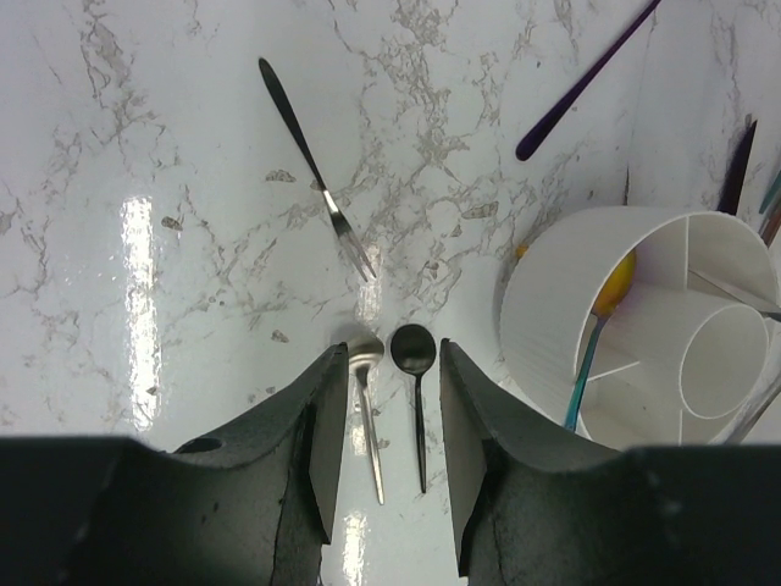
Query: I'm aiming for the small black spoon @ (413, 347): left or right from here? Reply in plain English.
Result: Right, judging by the image.
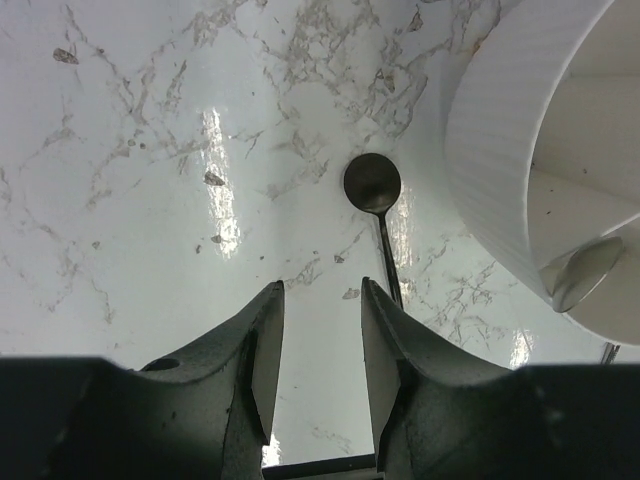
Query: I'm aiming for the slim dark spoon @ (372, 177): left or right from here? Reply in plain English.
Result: Right, judging by the image.
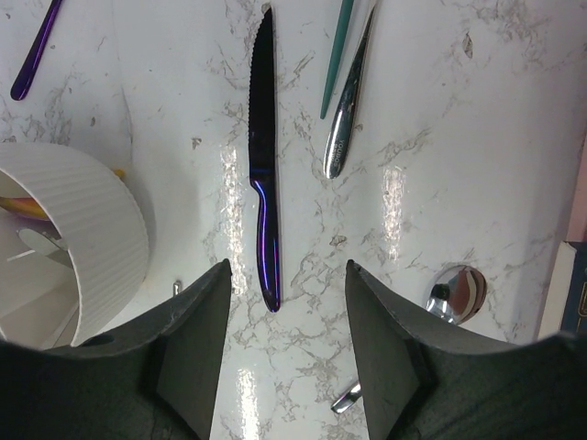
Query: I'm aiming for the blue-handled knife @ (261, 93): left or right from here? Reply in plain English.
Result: Left, judging by the image.
